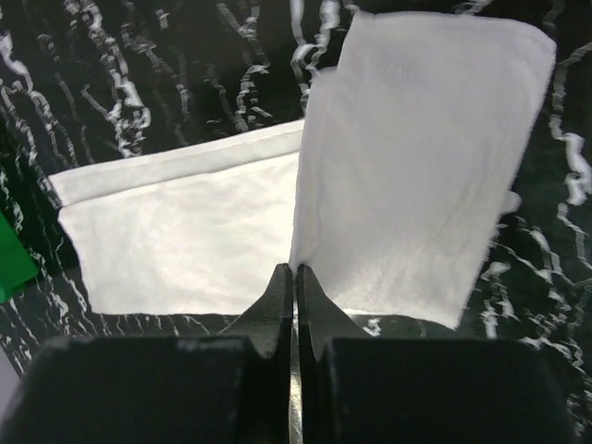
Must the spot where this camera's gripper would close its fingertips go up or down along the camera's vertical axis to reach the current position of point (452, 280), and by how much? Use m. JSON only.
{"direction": "down", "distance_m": 0.025}

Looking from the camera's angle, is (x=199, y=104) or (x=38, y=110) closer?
(x=199, y=104)

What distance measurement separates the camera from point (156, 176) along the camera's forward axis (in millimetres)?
394

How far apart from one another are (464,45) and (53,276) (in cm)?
59.3

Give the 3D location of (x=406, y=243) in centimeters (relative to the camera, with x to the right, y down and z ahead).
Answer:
(8.2, 1.4, 27.7)

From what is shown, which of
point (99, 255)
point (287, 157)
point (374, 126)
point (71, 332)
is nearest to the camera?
point (374, 126)

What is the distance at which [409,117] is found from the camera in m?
0.261

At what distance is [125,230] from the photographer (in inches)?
17.10

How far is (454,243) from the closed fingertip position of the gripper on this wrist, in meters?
0.181

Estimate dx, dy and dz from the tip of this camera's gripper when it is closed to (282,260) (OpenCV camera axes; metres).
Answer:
(-0.016, 0.015, 0.218)

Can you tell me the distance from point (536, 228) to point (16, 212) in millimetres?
635

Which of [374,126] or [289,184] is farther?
[289,184]

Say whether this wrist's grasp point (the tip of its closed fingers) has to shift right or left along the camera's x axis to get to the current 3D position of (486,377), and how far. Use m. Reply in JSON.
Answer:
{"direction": "right", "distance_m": 0.018}

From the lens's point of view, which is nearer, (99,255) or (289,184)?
(289,184)

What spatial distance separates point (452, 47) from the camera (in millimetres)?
249

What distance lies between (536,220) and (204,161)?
299mm

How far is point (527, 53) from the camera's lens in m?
0.239

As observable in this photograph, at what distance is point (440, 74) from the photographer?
0.828 feet

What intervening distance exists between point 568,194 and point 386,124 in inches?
5.70

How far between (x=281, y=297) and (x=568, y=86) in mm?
259

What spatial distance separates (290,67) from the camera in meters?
0.305

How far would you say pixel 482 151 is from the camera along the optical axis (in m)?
0.258

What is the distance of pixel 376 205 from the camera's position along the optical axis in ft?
0.883

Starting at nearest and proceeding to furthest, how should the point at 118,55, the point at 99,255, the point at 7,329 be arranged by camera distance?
the point at 118,55
the point at 99,255
the point at 7,329

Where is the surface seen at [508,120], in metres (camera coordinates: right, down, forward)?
(0.146, -0.074, 0.251)

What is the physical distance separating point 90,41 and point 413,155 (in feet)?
1.131

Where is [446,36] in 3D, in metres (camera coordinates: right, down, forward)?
(0.102, -0.132, 0.250)
